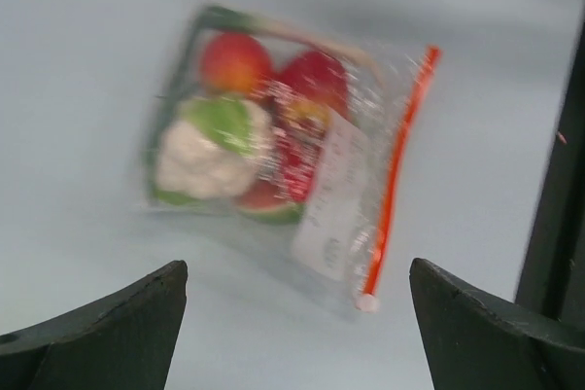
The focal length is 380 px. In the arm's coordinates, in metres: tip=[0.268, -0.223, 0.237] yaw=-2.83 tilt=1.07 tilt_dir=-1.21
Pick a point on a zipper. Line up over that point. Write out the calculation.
Zipper: at (396, 161)
Going straight down, the gripper lands at: (322, 286)
Gap right in the picture ≈ 0.078 m
Gap up in the picture ≈ 0.124 m
Picture right, in the arm's axes = (cos(yaw), sin(yaw)) = (cos(-2.83), sin(-2.83)) = (-0.952, -0.307)
Picture up, in the arm's axes = (-sin(yaw), cos(yaw)) = (0.307, -0.952)
Move = gap right × picture right + gap up × picture up = 0.078 × (-0.952, -0.307) + 0.124 × (0.307, -0.952) = (-0.036, -0.142) m
New position = tip + move = (0.268, -0.223) + (-0.036, -0.142) = (0.232, -0.365) m
Distance to move = √((-0.036)² + (-0.142)²) = 0.146 m
Lined up to begin with (within 0.02 m)? 0.146 ≥ 0.02, so no
